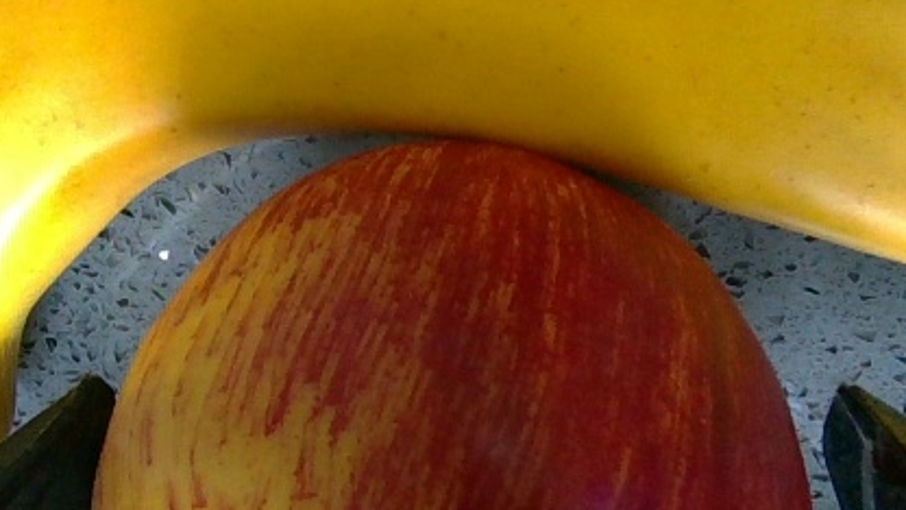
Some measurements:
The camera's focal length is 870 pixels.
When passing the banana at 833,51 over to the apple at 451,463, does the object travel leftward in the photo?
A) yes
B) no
A
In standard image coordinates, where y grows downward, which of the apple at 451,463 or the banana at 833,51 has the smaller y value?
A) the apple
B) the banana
B
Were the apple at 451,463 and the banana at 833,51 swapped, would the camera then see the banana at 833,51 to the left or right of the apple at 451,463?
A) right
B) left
B
